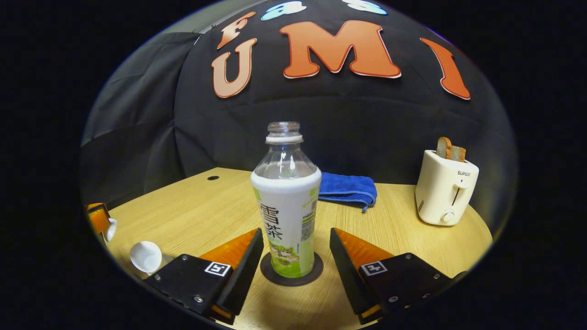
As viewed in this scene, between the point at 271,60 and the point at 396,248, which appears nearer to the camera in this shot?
the point at 396,248

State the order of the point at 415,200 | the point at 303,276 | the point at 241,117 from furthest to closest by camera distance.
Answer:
the point at 241,117, the point at 415,200, the point at 303,276

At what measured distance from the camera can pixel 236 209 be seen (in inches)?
11.66

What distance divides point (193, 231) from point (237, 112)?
1.505 feet

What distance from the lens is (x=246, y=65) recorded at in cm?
38.7

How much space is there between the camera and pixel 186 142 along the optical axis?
0.683 metres

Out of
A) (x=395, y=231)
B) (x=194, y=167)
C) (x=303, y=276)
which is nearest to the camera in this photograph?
(x=303, y=276)

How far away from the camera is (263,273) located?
132 millimetres

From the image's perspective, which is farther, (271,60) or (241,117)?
(241,117)

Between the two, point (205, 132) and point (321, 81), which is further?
point (205, 132)

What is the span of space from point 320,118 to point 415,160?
0.971ft

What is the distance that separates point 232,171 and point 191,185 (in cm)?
18.9

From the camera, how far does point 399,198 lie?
29.1 cm

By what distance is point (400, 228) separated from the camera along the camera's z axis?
7.83 inches

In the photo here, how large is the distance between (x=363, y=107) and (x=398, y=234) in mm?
326

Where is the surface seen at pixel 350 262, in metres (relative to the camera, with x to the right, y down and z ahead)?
(0.039, 0.075, 0.074)

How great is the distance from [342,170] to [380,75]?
1.049 feet

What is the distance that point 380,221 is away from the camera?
234 millimetres

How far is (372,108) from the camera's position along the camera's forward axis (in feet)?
0.978

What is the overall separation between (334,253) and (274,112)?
1.402 feet

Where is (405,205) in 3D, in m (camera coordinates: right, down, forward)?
(0.265, 0.106, 0.260)

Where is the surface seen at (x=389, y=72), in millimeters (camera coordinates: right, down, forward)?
(231, -258, 229)

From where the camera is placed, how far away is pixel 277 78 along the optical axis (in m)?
0.369
